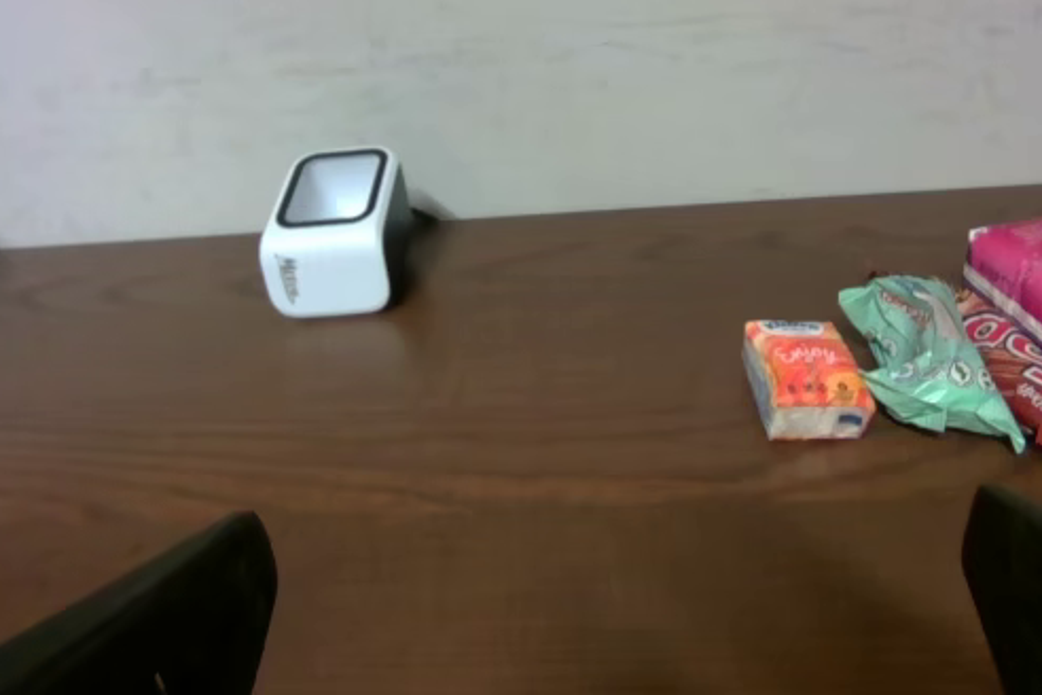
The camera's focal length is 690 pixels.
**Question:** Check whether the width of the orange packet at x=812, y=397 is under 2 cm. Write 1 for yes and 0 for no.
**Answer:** 0

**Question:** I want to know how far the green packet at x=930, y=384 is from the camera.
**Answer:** The camera is 33.4 cm from the green packet at x=930, y=384.

